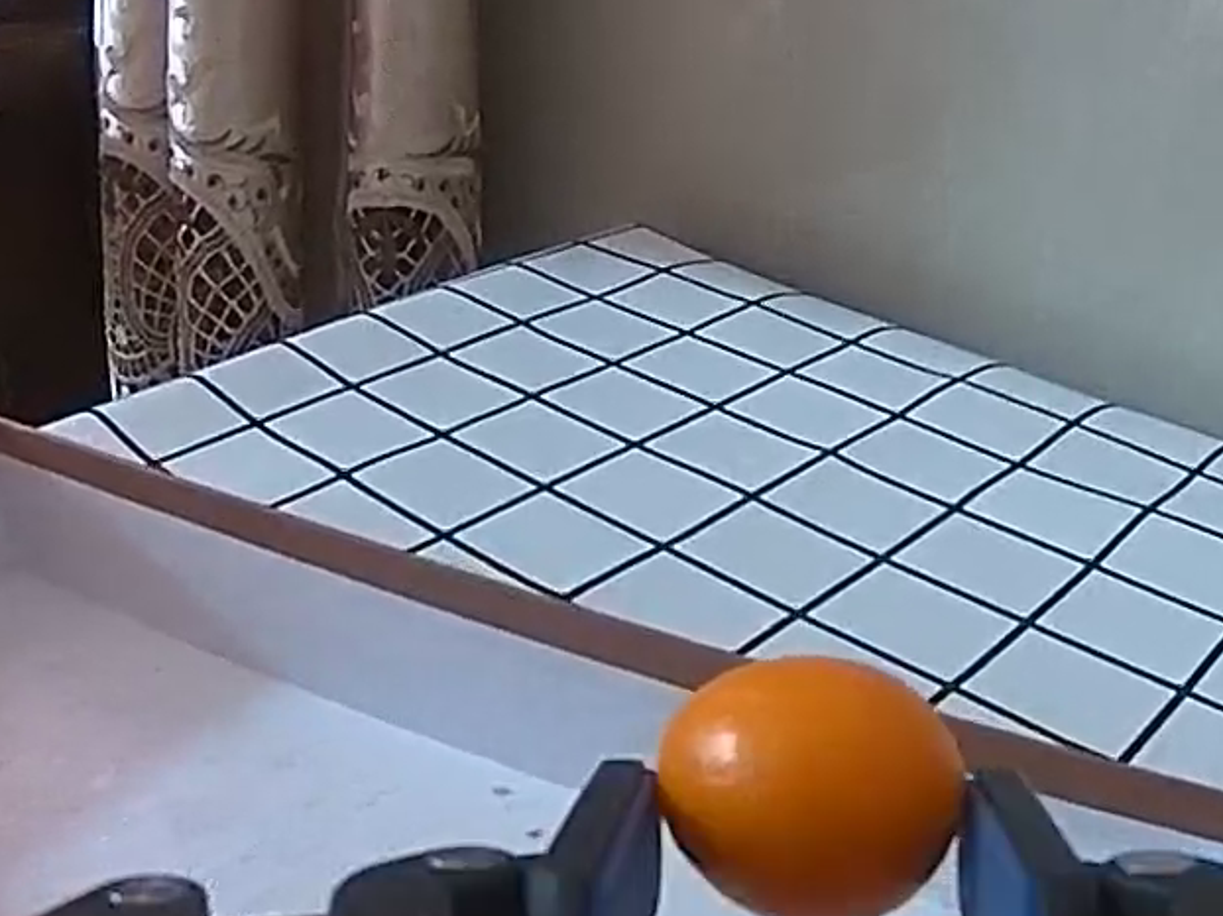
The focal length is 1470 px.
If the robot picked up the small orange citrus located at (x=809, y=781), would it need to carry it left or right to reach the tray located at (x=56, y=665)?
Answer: left
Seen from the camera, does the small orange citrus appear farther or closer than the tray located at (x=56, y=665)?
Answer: closer
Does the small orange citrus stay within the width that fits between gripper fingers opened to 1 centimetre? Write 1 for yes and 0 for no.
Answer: 0
